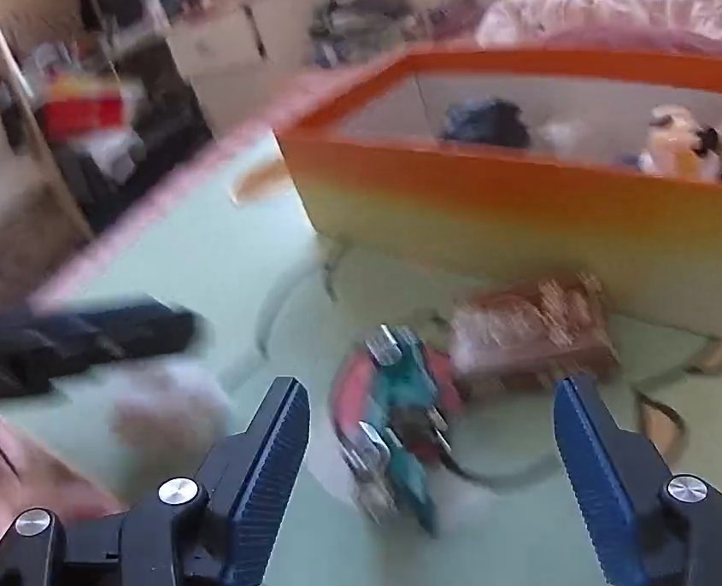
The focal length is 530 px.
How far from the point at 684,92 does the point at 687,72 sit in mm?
12

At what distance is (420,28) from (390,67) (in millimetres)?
1192

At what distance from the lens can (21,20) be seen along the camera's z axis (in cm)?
162.5

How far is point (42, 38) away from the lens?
1.716 meters

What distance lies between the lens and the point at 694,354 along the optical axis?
166 millimetres

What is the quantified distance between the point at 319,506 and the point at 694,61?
0.275 meters

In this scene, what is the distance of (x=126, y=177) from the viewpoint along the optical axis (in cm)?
155.0

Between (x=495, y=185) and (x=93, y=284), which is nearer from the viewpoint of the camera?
(x=495, y=185)

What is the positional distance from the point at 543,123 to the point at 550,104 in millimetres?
12

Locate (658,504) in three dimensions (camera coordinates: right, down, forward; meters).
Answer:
(0.044, 0.034, 0.067)

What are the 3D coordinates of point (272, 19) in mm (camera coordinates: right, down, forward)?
(-271, -762, 1332)

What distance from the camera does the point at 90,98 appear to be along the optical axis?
1.521 metres

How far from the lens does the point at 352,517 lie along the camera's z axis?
0.549ft

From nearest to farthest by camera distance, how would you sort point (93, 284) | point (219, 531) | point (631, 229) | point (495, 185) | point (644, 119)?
point (219, 531) → point (631, 229) → point (495, 185) → point (644, 119) → point (93, 284)

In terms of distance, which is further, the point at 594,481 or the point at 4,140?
the point at 4,140

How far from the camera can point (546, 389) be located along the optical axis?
0.181 metres

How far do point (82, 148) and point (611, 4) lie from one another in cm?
157.9

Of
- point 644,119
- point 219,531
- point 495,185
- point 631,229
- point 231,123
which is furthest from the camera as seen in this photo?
point 231,123

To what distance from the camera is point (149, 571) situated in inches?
2.39

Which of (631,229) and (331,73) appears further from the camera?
(331,73)

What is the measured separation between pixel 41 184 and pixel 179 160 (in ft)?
1.867

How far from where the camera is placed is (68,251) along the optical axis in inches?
70.78

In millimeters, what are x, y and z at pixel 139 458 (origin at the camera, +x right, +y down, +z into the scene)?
(-102, 75, 217)
